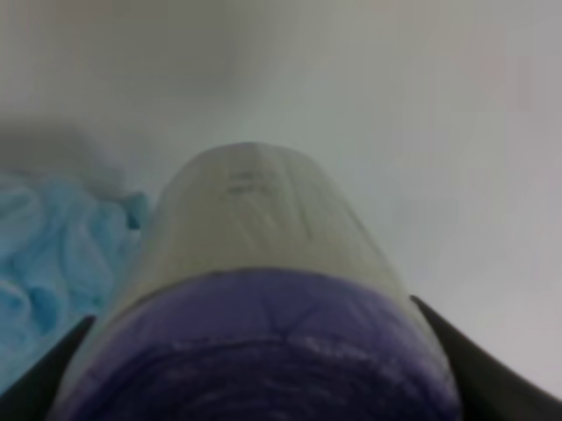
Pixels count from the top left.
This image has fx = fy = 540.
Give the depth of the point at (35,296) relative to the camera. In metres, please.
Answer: 0.29
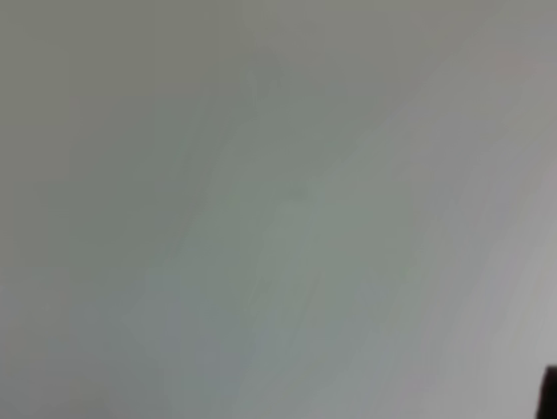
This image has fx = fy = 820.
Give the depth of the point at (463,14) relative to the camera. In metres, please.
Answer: 0.54
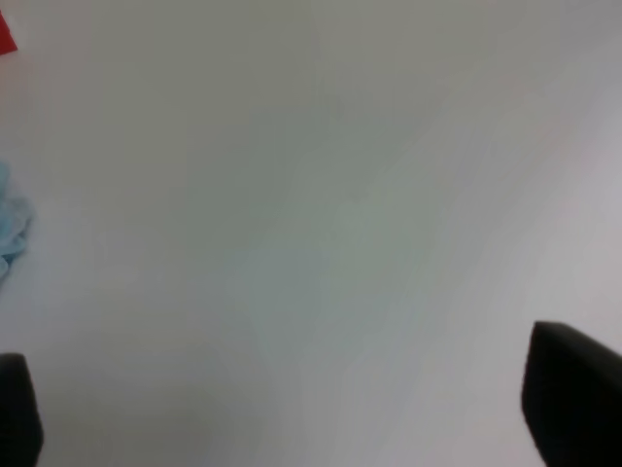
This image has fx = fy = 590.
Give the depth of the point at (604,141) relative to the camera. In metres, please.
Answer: 0.48
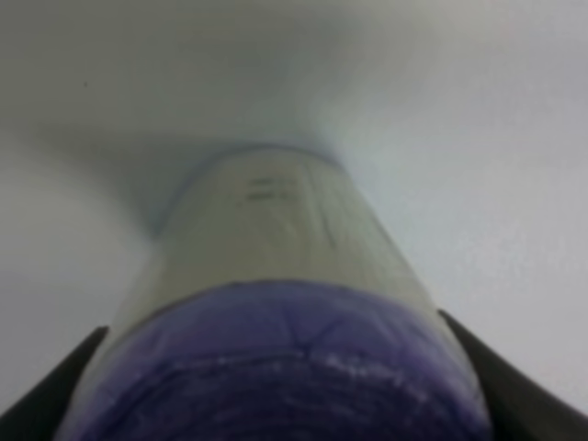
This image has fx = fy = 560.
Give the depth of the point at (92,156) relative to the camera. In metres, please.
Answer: 0.18
